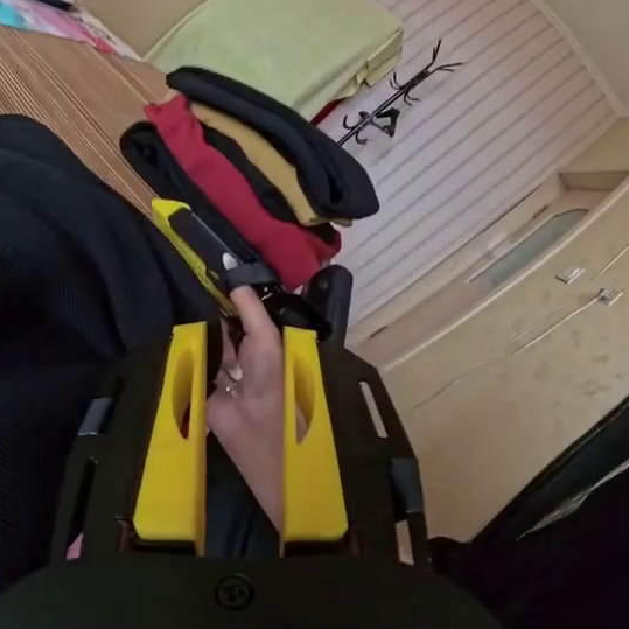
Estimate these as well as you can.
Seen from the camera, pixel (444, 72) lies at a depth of 1.9 m.
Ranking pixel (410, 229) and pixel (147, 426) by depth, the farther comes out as pixel (410, 229).
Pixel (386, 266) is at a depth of 2.5 m.
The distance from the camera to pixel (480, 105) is 2.0 m.
